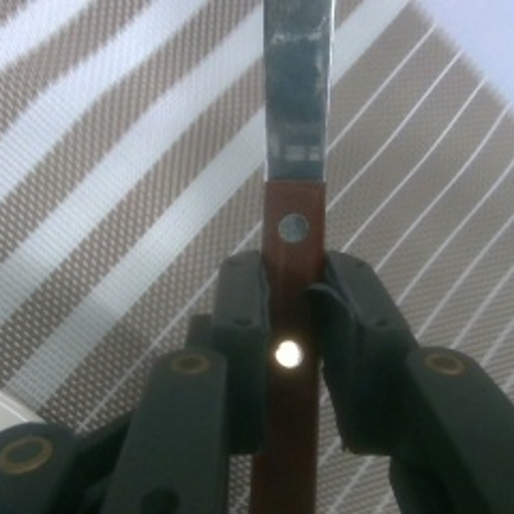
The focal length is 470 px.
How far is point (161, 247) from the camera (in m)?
0.143
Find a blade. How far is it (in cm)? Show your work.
Location: (285, 148)
Edge pixels: (266, 89), (328, 89)
Apparent size = 328 - 266 = 62 px
True size ~ 1.2 cm
Distance from the camera = focal length * true size / apparent size = 470 * 1.2 / 62 = 9.1 cm
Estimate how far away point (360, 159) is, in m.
0.158
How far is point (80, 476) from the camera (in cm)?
5.7
